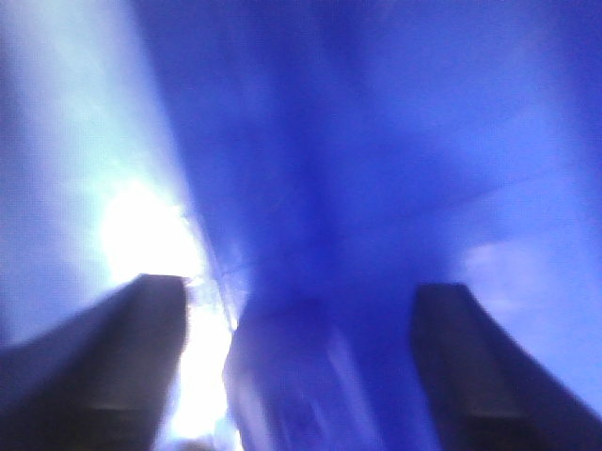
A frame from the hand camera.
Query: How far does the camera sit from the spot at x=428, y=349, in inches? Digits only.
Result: 3.5
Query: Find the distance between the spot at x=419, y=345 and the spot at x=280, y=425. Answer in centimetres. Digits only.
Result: 7.0
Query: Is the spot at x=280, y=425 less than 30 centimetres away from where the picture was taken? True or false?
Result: True.
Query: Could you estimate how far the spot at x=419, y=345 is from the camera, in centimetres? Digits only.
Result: 9.9
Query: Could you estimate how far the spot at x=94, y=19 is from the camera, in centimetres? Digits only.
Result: 22.9
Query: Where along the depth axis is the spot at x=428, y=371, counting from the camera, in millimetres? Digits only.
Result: 92
